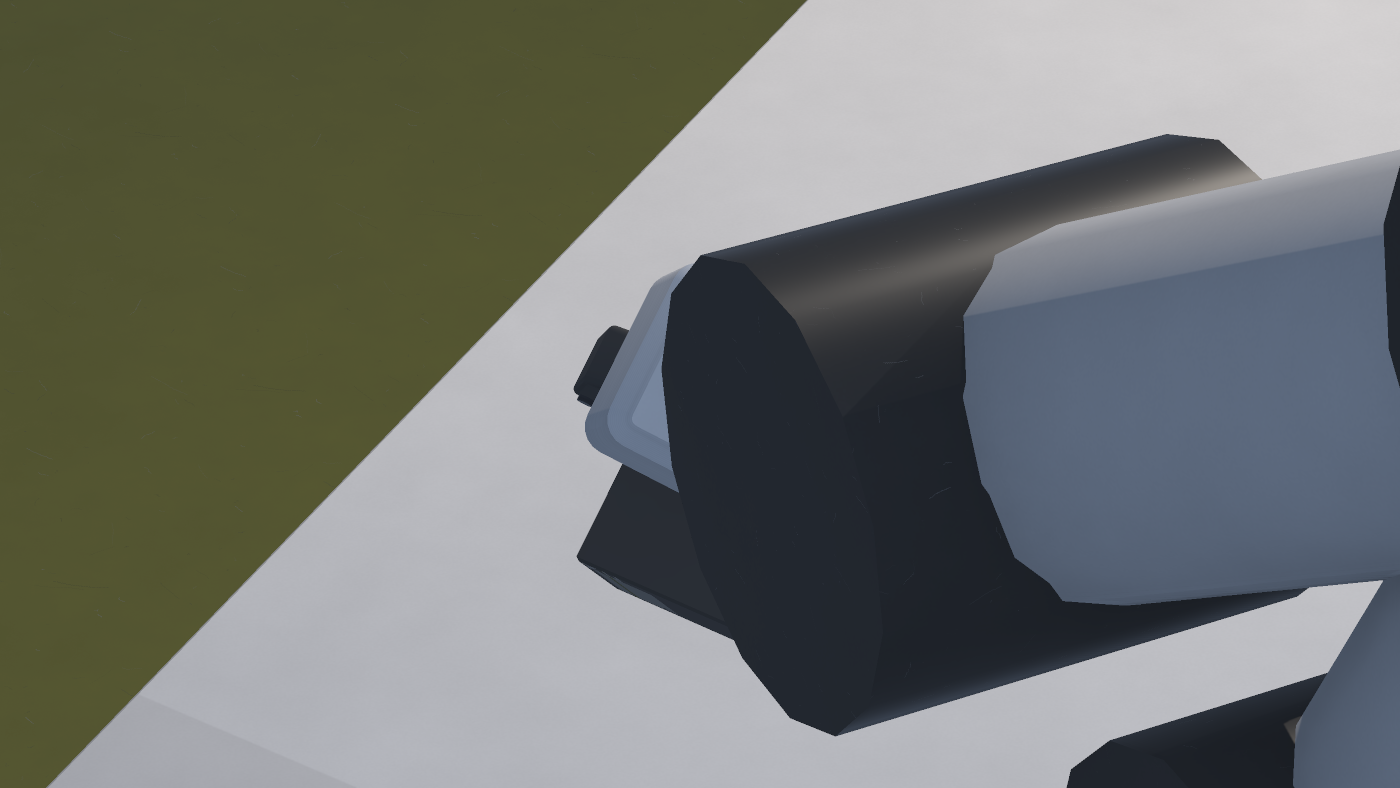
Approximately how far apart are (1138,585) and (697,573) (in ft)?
0.992

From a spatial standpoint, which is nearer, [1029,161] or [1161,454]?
[1161,454]

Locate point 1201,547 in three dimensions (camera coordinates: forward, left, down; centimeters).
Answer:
(90.4, -9.4, 2.9)

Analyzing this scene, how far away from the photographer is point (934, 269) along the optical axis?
3.149 ft

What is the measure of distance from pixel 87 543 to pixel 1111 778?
5.478 ft

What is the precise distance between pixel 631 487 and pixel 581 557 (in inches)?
0.87

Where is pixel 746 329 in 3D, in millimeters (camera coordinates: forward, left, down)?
(969, -9, -13)

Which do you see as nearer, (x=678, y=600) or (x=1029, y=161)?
(x=678, y=600)

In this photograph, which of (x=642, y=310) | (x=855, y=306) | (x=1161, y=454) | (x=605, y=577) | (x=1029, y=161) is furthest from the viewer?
(x=1029, y=161)

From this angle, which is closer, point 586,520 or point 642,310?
point 642,310

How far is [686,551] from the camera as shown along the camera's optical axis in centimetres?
123.0

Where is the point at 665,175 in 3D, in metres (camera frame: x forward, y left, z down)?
(1.596, 0.011, -0.073)

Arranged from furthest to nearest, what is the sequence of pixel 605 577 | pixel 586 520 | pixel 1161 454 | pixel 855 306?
pixel 586 520, pixel 605 577, pixel 855 306, pixel 1161 454

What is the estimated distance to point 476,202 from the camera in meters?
2.873

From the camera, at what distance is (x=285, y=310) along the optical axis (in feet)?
9.104

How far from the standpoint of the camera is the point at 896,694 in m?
0.961

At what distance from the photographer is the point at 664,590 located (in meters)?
1.229

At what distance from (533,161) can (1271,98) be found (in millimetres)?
1310

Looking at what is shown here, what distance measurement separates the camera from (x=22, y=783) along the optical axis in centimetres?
241.4

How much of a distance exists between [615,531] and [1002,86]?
44.7 cm

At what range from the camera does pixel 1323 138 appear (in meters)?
1.614

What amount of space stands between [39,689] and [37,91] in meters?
0.613

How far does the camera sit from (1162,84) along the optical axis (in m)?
1.645
